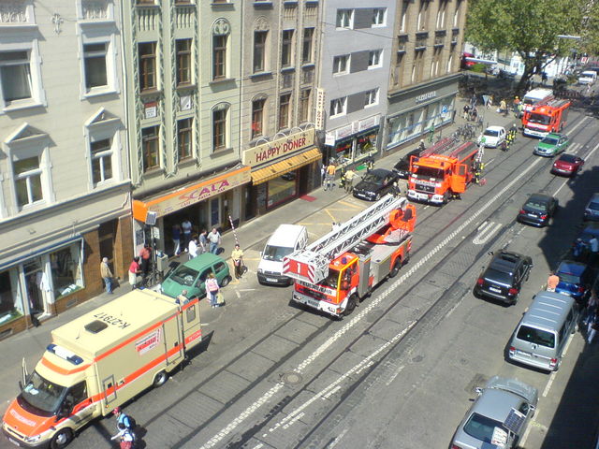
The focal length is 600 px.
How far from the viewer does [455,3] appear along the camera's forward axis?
5588 centimetres

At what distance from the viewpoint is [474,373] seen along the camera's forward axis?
23.1 metres

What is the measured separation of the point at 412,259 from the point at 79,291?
17004 millimetres

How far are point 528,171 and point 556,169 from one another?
7.29 ft

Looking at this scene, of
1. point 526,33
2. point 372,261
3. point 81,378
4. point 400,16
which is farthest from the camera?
point 526,33

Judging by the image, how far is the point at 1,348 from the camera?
23688 millimetres

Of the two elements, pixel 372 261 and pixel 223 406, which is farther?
pixel 372 261

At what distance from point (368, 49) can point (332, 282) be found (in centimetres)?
2393

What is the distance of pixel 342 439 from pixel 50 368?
31.1 feet

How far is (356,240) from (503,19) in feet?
167

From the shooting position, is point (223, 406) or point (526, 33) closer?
point (223, 406)

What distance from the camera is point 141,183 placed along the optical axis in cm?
2831

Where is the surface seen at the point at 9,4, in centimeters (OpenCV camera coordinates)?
(-1006, -765, 2097)

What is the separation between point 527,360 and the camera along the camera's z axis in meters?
23.1

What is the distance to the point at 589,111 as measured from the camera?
247 ft

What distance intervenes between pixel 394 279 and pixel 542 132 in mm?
35538

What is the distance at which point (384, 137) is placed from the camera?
4959cm

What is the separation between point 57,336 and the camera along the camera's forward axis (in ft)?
63.1

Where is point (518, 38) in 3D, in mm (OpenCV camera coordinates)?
(25053, -21298, 69250)

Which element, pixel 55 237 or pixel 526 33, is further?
pixel 526 33

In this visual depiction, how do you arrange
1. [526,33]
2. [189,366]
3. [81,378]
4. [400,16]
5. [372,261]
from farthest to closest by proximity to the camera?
[526,33] → [400,16] → [372,261] → [189,366] → [81,378]

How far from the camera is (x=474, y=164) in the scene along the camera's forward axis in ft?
148

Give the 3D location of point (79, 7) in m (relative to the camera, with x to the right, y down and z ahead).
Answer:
(-8.48, -8.38, 23.25)
